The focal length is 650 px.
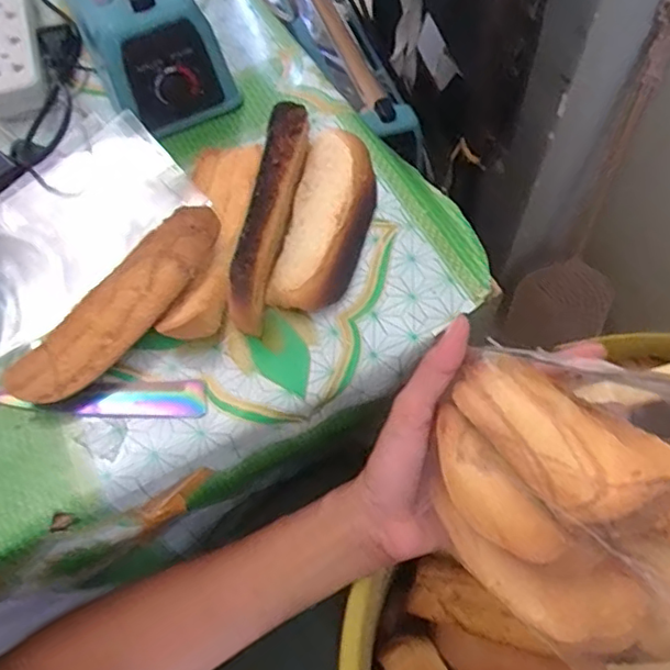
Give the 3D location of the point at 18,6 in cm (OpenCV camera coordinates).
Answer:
(-25.1, -26.0, 51.4)

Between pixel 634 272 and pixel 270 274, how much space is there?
2.176ft

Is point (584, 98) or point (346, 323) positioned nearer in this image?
point (346, 323)

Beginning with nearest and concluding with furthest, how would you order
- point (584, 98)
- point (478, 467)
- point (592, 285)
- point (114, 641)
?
point (478, 467) < point (114, 641) < point (584, 98) < point (592, 285)

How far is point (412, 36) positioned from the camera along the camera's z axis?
686 mm

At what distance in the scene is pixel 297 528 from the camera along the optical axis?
368mm

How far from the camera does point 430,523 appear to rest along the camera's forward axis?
36.1 centimetres

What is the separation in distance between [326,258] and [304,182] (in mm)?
57

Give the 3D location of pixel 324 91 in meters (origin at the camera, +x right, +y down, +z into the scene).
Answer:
(-0.008, -0.176, 0.471)

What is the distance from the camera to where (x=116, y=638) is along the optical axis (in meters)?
0.351

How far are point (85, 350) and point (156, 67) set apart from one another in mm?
190

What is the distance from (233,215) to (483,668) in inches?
14.39

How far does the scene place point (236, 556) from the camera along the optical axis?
1.203 ft

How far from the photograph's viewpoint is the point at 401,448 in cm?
35.6

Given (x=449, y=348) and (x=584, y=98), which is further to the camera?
(x=584, y=98)

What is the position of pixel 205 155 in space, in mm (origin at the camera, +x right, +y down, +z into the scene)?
(-85, -118, 427)

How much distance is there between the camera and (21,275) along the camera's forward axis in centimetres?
39.5

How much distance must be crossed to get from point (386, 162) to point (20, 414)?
0.884 feet

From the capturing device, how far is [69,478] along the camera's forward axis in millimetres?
331

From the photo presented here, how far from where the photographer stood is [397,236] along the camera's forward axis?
39.6 centimetres

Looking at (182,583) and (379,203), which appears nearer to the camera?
(182,583)

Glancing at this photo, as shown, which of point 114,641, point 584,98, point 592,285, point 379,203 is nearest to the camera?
point 114,641

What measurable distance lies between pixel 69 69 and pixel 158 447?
12.68 inches
